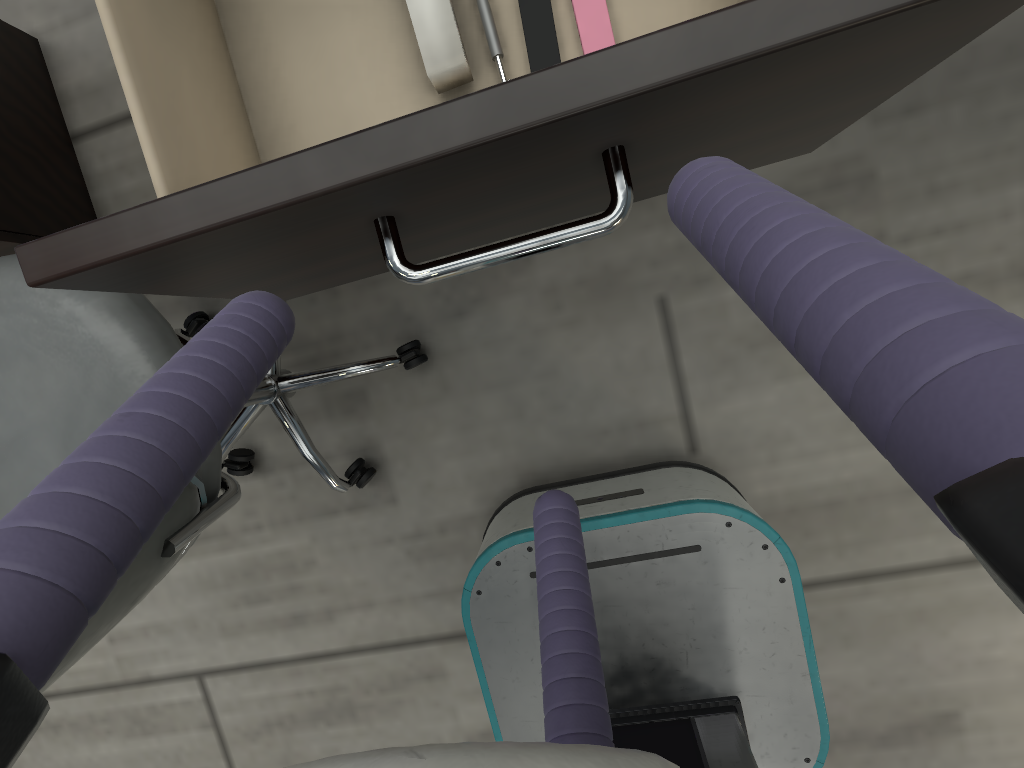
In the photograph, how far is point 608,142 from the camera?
0.195 m

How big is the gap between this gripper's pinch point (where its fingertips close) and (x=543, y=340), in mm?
771

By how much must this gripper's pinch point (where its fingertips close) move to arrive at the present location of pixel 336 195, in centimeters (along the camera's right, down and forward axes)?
(-6.5, -6.4, 3.9)

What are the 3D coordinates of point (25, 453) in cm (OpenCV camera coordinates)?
(-48.3, 6.9, 46.3)

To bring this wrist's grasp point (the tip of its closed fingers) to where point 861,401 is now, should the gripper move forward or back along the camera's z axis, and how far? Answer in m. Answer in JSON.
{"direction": "back", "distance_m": 0.092}

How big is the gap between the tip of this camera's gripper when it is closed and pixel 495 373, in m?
0.786

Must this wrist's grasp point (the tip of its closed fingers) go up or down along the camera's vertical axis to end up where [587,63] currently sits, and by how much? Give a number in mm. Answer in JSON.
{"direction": "up", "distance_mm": 99}

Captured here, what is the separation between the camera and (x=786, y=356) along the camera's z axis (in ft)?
2.799

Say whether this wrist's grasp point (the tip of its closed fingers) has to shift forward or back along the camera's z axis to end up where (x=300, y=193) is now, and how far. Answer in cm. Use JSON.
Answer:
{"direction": "forward", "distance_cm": 3.5}

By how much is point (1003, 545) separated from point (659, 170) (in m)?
0.265

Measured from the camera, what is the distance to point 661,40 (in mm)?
154

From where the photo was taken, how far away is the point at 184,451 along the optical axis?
83mm

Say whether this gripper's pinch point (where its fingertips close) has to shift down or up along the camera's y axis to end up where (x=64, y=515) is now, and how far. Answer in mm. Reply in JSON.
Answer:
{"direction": "down", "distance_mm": 27}

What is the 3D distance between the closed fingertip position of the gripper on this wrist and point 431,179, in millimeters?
92

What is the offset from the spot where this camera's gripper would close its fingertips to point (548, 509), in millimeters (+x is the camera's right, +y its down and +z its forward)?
(15, 53, 24)

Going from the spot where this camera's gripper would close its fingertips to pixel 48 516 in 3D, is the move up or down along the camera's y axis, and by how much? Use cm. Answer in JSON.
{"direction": "down", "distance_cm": 2.7}

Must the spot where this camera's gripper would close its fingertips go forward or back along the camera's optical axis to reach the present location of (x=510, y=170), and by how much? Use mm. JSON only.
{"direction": "forward", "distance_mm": 59}

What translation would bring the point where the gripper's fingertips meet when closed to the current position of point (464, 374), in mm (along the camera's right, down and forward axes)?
(-93, -10, 794)

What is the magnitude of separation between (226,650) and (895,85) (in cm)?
144.7

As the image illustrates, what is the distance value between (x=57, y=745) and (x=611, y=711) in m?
1.487
